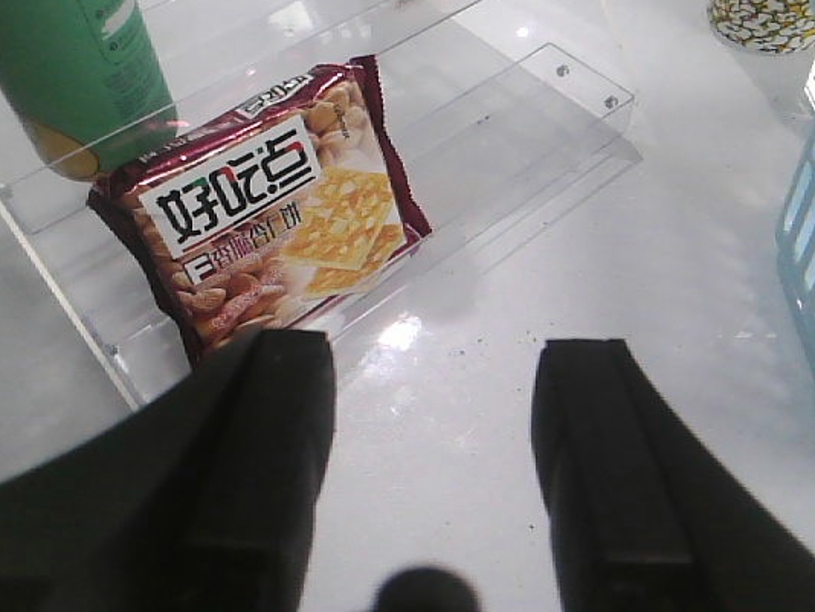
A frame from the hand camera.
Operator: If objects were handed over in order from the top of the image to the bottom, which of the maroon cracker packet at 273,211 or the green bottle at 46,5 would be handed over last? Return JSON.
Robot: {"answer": "the maroon cracker packet"}
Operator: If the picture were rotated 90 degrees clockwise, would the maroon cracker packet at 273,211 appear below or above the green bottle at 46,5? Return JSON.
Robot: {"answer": "below"}
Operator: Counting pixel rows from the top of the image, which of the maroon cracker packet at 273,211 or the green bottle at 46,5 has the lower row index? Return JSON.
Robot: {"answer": "the green bottle"}
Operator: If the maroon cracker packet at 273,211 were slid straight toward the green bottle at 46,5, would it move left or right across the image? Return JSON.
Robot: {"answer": "left"}
